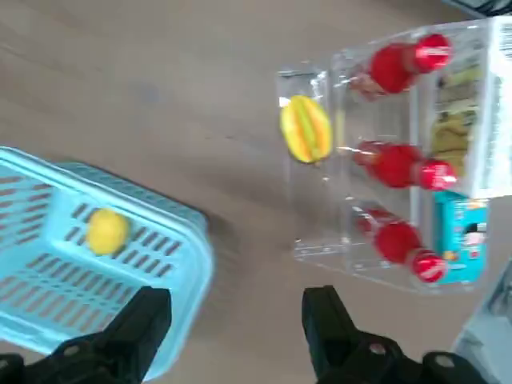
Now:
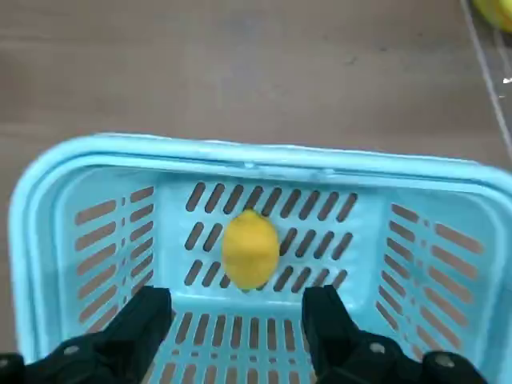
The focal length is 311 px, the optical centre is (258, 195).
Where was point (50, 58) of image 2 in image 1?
[17, 67]
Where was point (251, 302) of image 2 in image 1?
[101, 264]
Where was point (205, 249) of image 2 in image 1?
[85, 221]
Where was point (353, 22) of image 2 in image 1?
[214, 115]
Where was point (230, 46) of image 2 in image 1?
[135, 102]
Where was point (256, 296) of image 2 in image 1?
[106, 261]
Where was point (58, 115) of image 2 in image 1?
[11, 104]
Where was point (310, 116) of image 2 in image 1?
[173, 161]
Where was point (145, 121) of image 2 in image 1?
[68, 128]
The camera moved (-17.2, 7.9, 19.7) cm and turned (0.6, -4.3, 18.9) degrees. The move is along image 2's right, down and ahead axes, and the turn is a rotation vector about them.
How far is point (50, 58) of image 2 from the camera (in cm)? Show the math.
Match in image 1: (17, 67)
Lens distortion: small
Corrected for the turn = (17, 67) rotated by (-0.6, 4.3, -18.9) degrees = (27, 154)
Shift in y = 154 - 58 = 96 px
Pixels from centre = 154 - 195 = -41 px
Depth = (focal length * move down - pixels from centre * move ahead) / shift = (311 * 7.9 - (-41) * 19.7) / 96 = (2456.9 - (-807.7)) / 96 = 3264.6 / 96 = 34.0 cm
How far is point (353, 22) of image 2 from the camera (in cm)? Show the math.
Match in image 1: (214, 115)
Lens distortion: small
Corrected for the turn = (214, 115) rotated by (-0.6, 4.3, -18.9) degrees = (215, 134)
Shift in x = 215 - 353 = -138 px
Pixels from centre = 215 - 258 = -43 px
Depth = (focal length * move right - pixels from centre * move ahead) / shift = (311 * (-17.2) - (-43) * 19.7) / (-138) = (-5349.2 - (-847.1)) / (-138) = -4502.1 / (-138) = 32.6 cm
